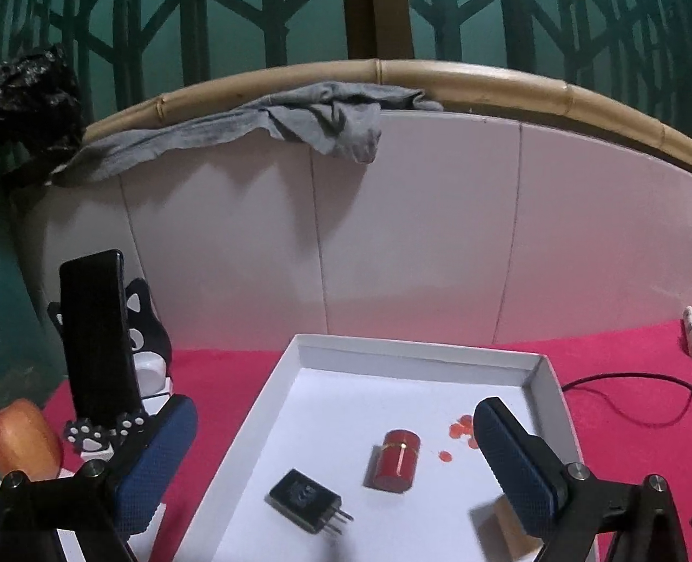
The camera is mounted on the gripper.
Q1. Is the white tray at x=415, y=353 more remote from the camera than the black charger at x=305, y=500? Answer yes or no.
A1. yes

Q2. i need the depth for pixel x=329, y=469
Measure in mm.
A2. I'd estimate 227 millimeters.

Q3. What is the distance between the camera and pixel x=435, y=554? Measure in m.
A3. I'd estimate 0.158 meters.

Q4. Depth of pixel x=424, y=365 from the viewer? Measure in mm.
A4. Roughly 307 millimeters.

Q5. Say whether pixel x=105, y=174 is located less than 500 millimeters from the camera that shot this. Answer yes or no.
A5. yes

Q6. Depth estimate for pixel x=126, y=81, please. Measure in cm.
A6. Depth: 40.0 centimeters.

